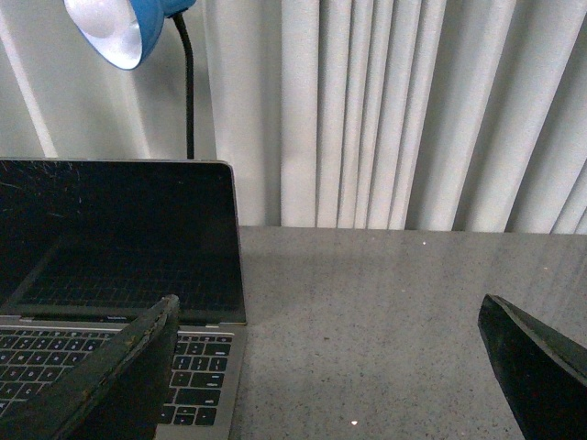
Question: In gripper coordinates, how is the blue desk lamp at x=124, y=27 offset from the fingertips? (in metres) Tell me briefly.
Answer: 0.175m left, 0.059m up and 0.326m forward to reach the blue desk lamp at x=124, y=27.

